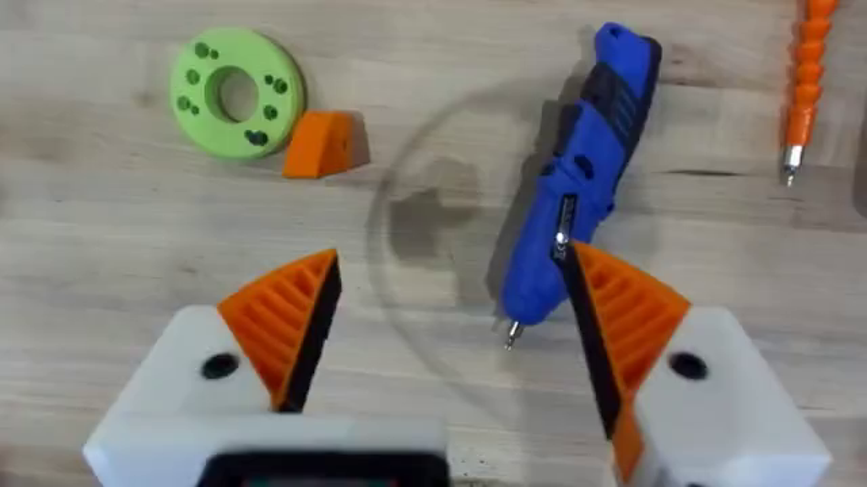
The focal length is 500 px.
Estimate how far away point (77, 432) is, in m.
0.419
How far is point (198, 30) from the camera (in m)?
0.354
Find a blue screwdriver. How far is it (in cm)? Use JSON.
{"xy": [600, 129], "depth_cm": 31.7}
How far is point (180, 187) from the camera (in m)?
0.375
